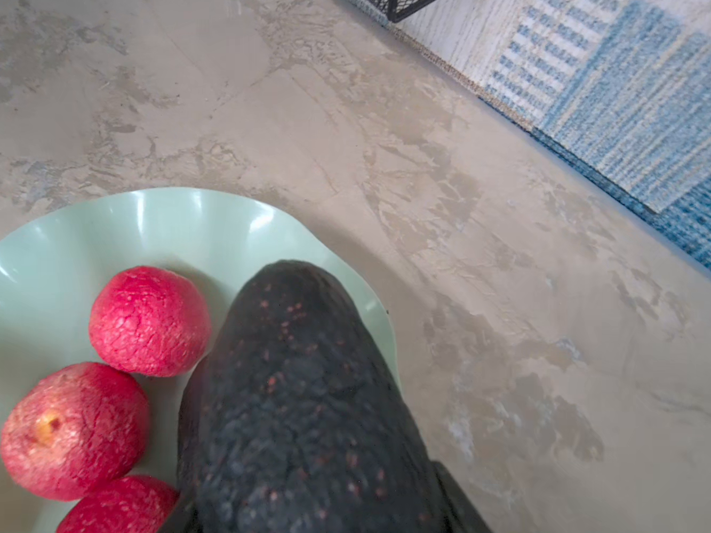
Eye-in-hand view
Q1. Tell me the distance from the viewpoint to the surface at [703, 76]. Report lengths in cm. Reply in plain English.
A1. 29.9 centimetres.

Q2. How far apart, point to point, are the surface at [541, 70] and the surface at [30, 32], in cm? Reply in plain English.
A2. Around 48.3 centimetres, point to point.

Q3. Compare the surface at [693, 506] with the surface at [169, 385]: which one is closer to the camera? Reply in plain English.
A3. The surface at [169, 385], by the look of it.

